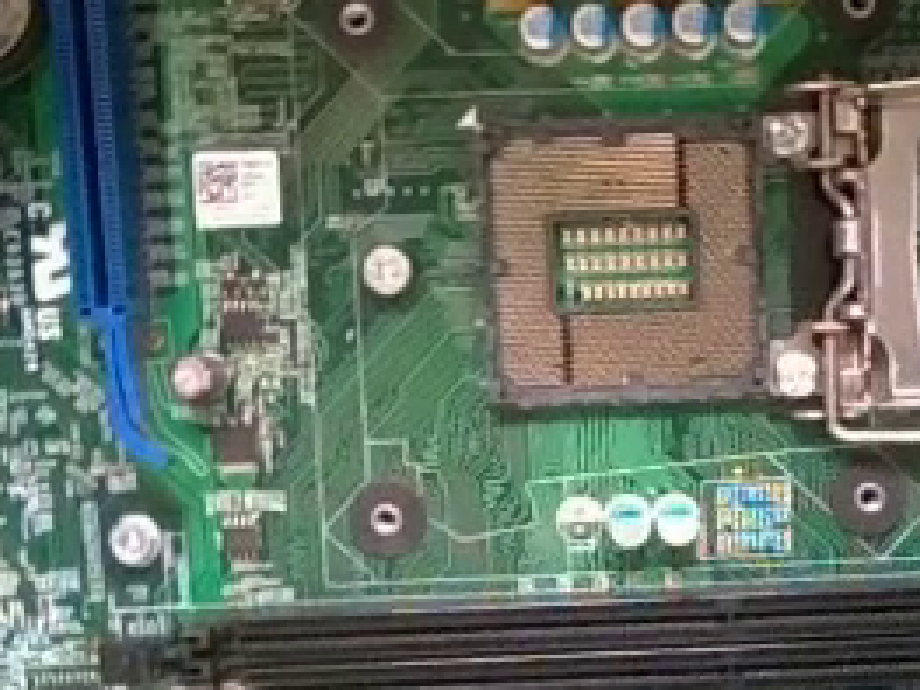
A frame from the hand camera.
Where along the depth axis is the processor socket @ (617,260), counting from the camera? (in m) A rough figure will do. 0.21 m
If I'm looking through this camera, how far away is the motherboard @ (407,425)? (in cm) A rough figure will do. 21 cm
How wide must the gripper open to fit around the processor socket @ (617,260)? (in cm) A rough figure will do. 4 cm
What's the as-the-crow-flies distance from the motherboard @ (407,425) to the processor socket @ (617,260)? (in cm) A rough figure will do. 4 cm
